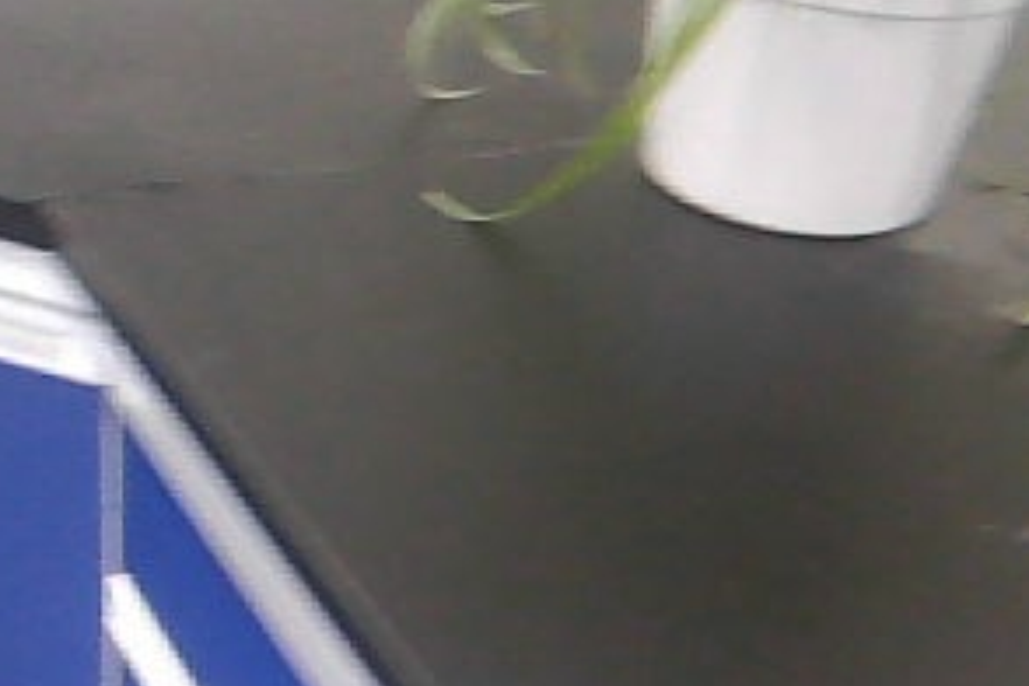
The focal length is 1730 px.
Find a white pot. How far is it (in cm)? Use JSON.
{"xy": [827, 96], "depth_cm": 77.8}
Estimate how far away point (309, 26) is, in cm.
103.9
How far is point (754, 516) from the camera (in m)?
0.680
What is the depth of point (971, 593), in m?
0.652
